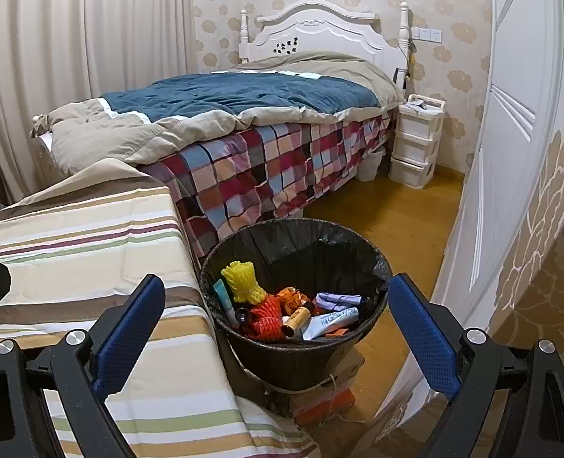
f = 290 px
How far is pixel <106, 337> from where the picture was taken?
Approx. 0.07 metres.
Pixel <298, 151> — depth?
Approx. 0.99 metres.
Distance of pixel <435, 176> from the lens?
Approx. 1.93 metres.
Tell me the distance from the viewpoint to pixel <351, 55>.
Approx. 1.68 metres.
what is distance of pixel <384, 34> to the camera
Approx. 1.64 metres.
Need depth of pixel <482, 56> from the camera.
Approx. 1.31 metres.
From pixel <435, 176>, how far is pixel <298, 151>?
Approx. 1.45 metres.
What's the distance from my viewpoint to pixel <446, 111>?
Approx. 1.69 metres.
